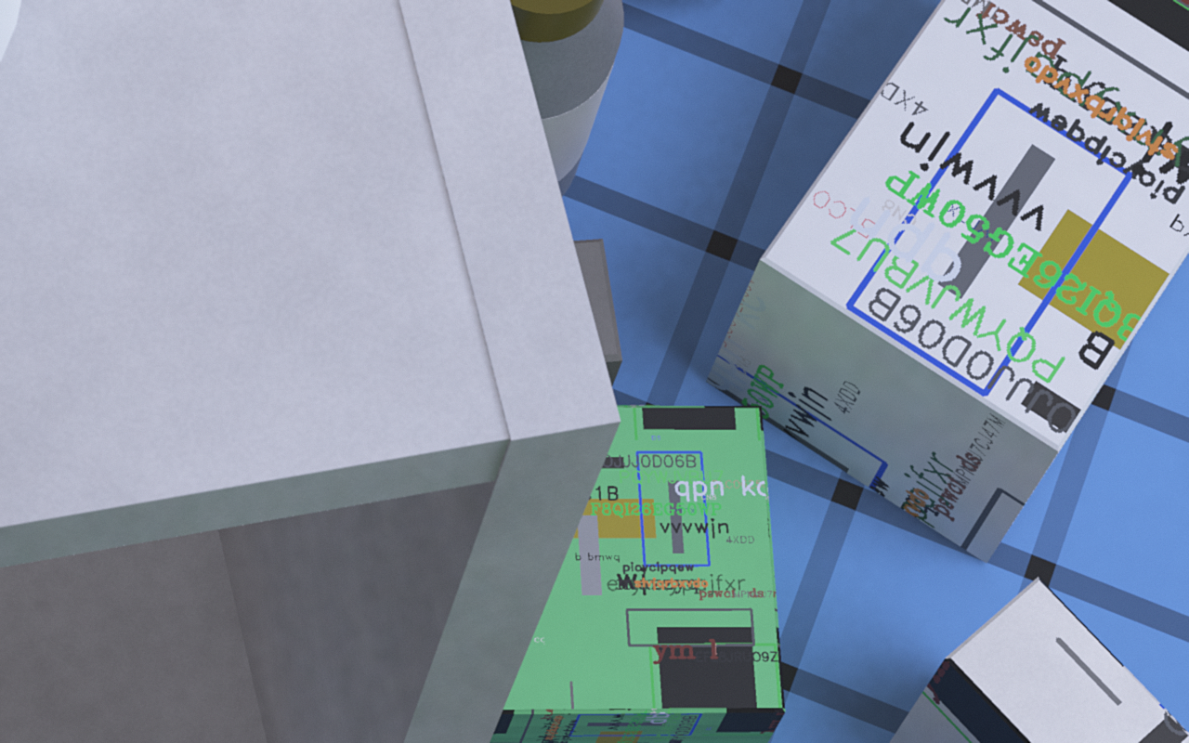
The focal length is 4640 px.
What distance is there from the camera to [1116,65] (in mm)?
999

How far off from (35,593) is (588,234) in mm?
156

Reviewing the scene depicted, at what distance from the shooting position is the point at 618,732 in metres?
0.98

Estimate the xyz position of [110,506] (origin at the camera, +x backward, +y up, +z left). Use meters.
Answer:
(-0.668, -0.019, 0.070)

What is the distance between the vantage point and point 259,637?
37.37 inches

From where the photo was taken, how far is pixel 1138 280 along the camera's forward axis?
0.98 metres

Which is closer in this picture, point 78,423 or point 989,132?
point 78,423

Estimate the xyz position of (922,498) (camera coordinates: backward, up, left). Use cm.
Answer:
(-101.4, -2.8, -7.2)

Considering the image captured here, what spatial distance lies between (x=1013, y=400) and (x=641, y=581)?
8.7 centimetres

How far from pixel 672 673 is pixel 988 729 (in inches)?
2.71

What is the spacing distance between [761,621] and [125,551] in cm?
13.5

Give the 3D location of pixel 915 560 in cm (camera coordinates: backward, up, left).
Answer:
(-102.0, -4.2, -7.1)

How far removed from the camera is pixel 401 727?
31.82 inches

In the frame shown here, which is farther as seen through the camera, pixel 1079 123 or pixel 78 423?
pixel 1079 123

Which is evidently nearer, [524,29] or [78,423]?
[78,423]

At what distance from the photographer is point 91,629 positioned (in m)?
0.97

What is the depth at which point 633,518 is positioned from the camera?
3.224 ft

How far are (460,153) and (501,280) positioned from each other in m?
0.02

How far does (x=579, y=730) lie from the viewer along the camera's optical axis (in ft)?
3.20

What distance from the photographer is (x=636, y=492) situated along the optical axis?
98.5cm

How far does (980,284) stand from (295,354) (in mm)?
317
